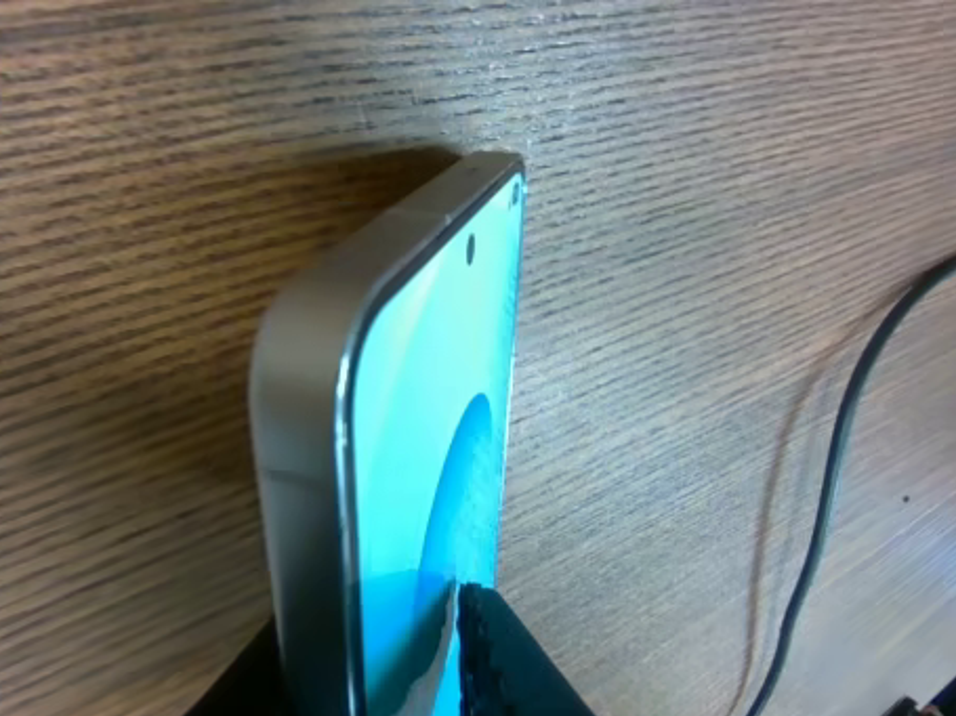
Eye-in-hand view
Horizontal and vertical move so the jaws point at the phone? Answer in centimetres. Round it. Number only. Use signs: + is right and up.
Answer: [+0, +5]
